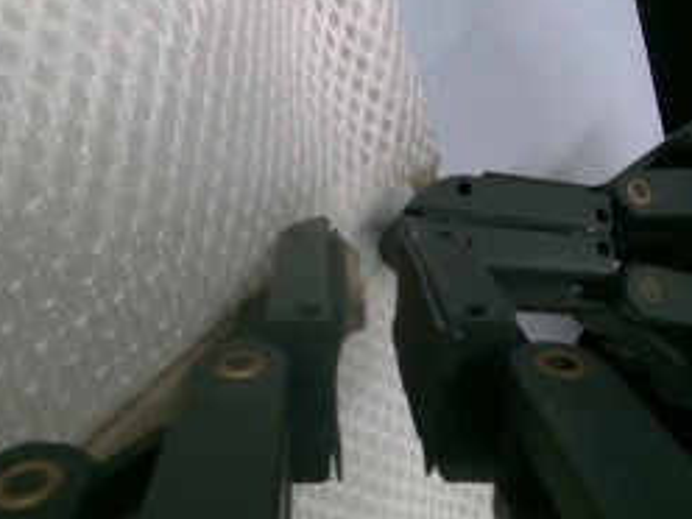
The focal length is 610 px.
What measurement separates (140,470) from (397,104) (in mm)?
96

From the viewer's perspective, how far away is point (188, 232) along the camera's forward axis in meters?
0.10

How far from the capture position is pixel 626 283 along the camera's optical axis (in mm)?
116

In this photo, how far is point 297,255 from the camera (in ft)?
0.30

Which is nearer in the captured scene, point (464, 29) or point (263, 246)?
point (263, 246)

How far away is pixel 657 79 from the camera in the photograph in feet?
0.99

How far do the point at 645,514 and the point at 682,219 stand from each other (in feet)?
0.28

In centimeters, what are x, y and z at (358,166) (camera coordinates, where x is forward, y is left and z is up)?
(13.1, -0.2, 2.0)

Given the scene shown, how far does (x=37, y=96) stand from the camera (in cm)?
8.1

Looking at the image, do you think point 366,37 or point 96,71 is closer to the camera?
point 96,71

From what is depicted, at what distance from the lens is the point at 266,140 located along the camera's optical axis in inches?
4.44

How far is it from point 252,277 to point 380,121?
5.4 cm

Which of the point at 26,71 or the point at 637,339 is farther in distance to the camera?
the point at 637,339

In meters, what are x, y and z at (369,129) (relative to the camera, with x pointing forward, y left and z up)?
(0.131, -0.005, 0.028)

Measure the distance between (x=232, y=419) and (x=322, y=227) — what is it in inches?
1.81

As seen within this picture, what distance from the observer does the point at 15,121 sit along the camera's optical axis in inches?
3.09

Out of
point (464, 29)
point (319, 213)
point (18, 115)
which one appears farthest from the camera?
point (464, 29)

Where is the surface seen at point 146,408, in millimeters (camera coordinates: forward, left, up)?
(82, 27, -20)

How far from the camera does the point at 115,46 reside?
89 mm

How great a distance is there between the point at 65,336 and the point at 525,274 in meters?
0.08

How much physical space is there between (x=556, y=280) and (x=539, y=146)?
10.7 cm

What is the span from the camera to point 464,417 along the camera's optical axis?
0.252 ft

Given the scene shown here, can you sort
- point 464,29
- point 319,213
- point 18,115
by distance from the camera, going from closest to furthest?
1. point 18,115
2. point 319,213
3. point 464,29
